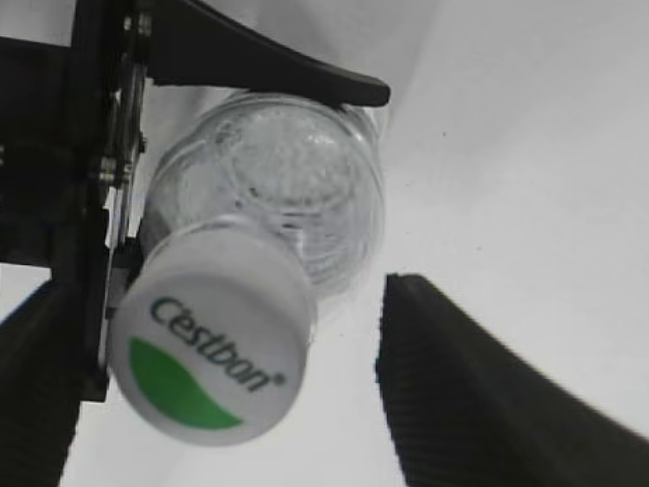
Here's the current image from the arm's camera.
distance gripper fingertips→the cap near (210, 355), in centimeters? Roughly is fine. 2 cm from the fingertips.
